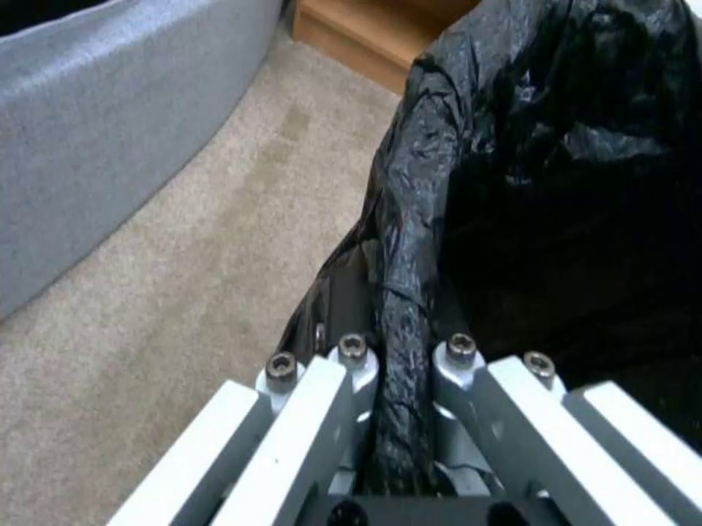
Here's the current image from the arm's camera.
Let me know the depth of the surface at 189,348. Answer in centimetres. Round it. 40
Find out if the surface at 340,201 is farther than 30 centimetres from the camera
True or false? true
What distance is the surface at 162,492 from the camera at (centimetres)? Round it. 6
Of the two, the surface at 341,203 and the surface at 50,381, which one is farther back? surface at 341,203
